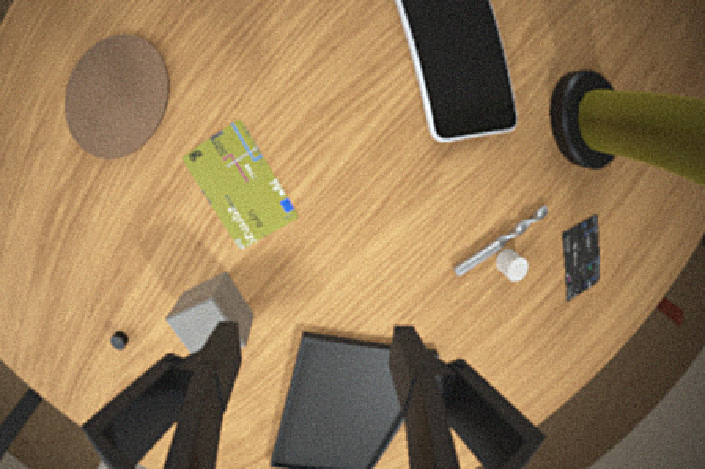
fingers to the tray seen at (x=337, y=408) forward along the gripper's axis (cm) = 11.9
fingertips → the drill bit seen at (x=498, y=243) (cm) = 18.9
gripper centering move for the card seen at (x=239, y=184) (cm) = left: 5.7, then up: 5.8
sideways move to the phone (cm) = right: 10.0
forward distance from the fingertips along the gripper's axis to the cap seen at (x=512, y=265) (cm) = 10.0
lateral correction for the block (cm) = left: 7.7
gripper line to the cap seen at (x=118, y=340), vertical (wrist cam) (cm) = down: 8.4
